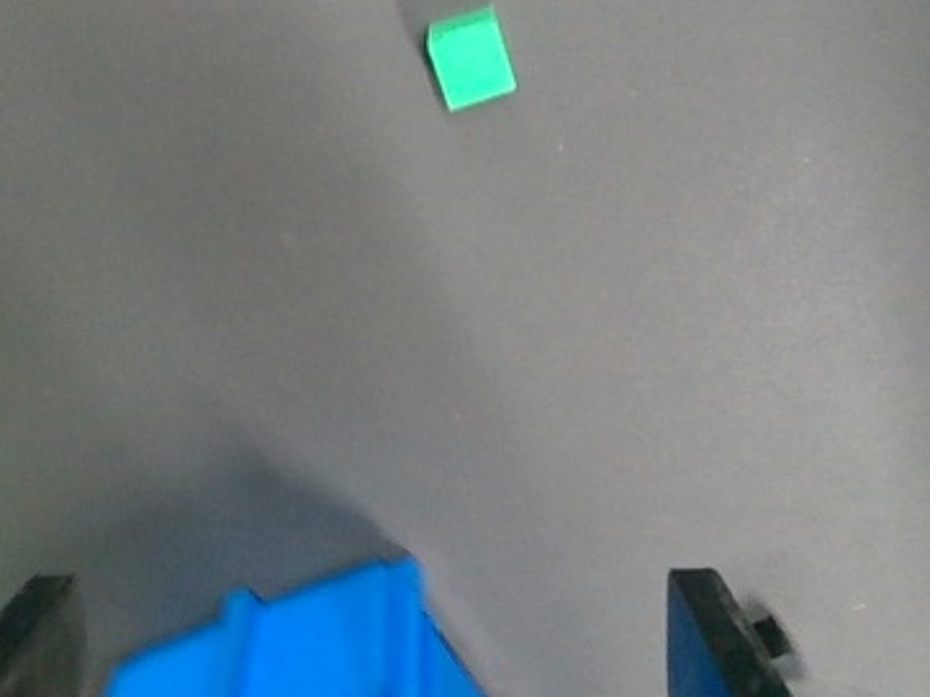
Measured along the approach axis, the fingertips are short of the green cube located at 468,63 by 13.7 in.
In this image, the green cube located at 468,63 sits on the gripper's right.
